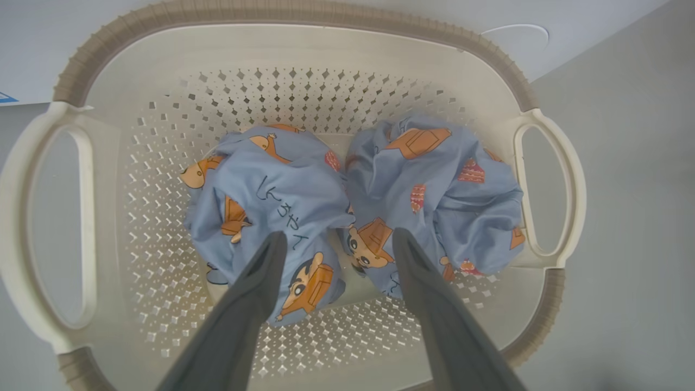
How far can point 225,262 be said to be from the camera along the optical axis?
0.620 feet

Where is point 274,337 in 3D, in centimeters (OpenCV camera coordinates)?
(-5.5, 11.4, 21.0)

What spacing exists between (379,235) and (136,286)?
160mm

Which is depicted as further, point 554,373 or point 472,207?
point 554,373

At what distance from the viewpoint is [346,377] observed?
16.5 cm

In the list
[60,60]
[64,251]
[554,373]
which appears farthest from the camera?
[554,373]

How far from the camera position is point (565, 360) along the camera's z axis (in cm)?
32.9

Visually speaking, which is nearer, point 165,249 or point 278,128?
point 165,249

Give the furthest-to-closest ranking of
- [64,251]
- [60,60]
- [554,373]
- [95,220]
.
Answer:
[554,373]
[64,251]
[60,60]
[95,220]

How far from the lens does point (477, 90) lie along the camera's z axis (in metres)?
0.212

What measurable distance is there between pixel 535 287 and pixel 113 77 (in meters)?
0.291

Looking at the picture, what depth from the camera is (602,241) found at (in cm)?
36.3

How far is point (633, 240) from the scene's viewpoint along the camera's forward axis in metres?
0.373

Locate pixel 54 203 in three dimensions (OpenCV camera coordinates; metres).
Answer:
(-0.271, 0.011, 0.240)

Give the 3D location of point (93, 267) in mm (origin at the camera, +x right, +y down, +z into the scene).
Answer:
(-124, 38, 128)

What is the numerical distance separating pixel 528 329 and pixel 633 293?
0.348m

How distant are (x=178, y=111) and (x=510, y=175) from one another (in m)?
0.243

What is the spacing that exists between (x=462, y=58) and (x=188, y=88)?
19.3cm

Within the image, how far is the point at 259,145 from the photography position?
208 mm

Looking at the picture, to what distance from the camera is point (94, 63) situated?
130 millimetres

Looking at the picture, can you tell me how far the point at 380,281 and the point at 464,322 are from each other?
17.6 cm

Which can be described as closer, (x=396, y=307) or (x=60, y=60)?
(x=60, y=60)

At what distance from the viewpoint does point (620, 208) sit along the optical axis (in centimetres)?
37.2
